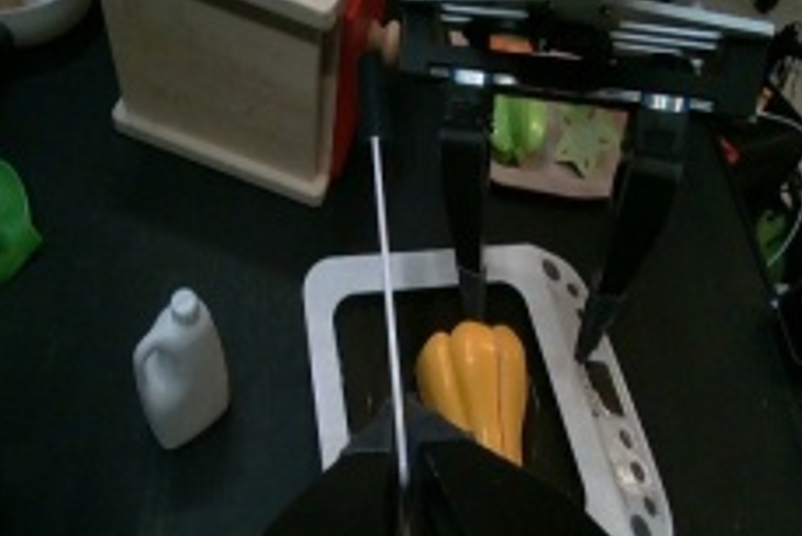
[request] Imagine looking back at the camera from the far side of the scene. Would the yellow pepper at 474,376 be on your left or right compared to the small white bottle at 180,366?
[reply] left
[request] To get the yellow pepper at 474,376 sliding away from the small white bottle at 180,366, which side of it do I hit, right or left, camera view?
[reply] left
